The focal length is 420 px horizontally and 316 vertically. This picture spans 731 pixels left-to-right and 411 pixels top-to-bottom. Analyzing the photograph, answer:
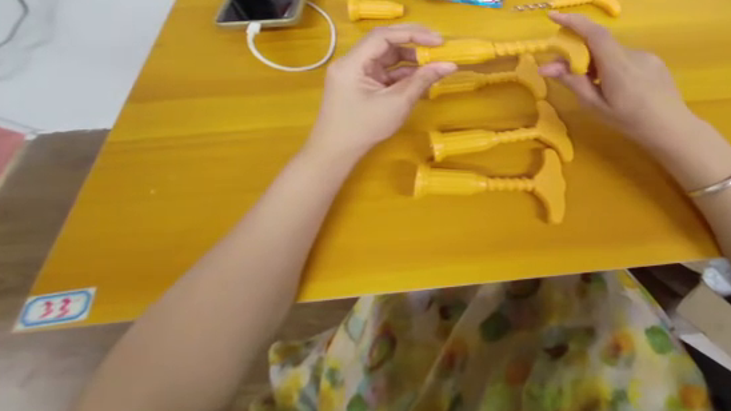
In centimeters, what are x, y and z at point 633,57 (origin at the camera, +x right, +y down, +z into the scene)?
(16.6, -11.6, 21.7)

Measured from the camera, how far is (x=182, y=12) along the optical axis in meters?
0.463

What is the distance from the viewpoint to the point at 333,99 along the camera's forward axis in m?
0.290

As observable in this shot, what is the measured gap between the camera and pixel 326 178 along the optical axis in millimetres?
314

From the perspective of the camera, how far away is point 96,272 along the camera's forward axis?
1.373 feet

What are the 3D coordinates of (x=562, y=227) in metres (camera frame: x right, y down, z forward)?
(0.144, 0.027, 0.315)

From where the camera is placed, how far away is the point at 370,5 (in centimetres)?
39.7

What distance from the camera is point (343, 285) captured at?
35.6cm

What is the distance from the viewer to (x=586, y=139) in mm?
328

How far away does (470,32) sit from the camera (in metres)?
0.388

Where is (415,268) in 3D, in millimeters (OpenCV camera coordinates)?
(38, 57, 339)

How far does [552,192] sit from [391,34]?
19.7 centimetres

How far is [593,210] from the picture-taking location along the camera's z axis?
12.20 inches

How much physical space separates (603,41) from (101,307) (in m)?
0.428

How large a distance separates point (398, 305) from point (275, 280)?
0.264 m
